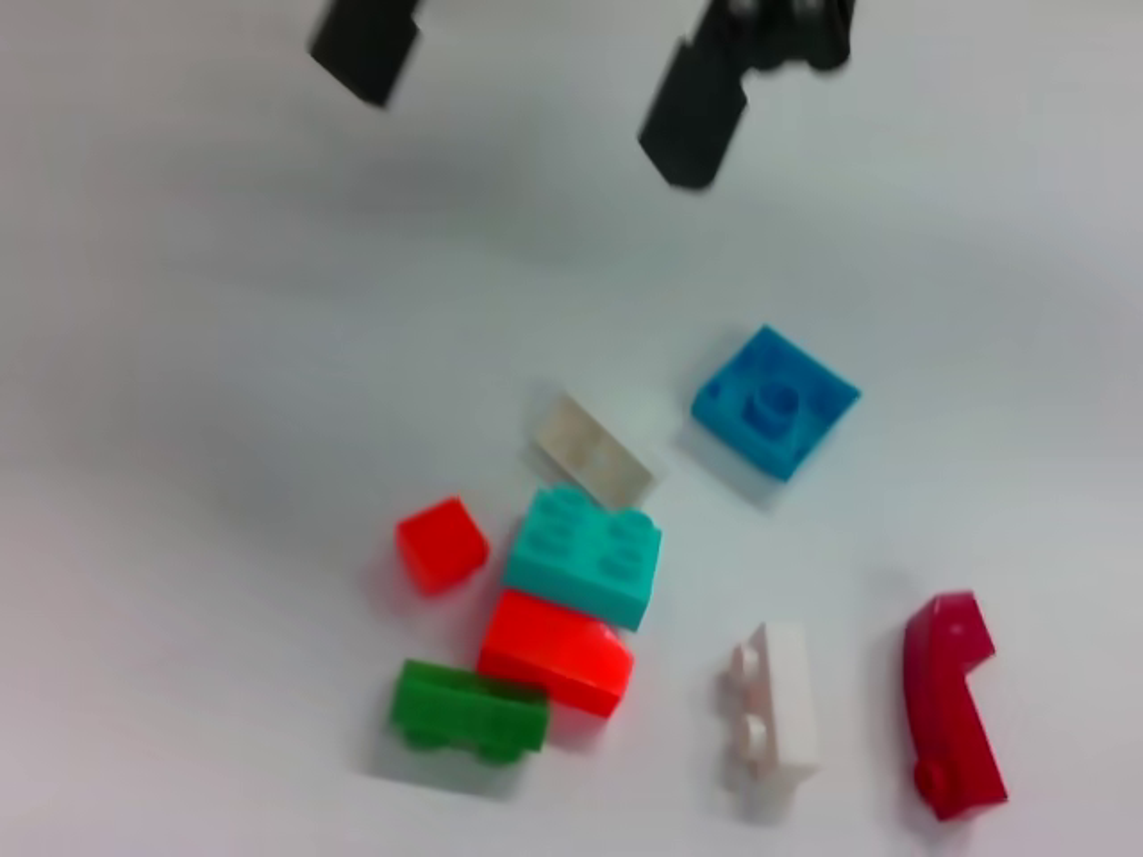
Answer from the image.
Say the depth of the red block at (542, 643).
A. 37 centimeters
B. 23 centimeters
C. 14 centimeters
D. 8 centimeters
Answer:
B
Can you estimate how long the red block at (542, 643) is?
A. 3 centimeters
B. 2 centimeters
Answer:
A
Can I get the width of the teal block at (584, 557)?
A. 6 centimeters
B. 11 centimeters
C. 3 centimeters
Answer:
C
what is distance of the teal block at (584, 557) to the camera
A. 15 centimeters
B. 23 centimeters
Answer:
B
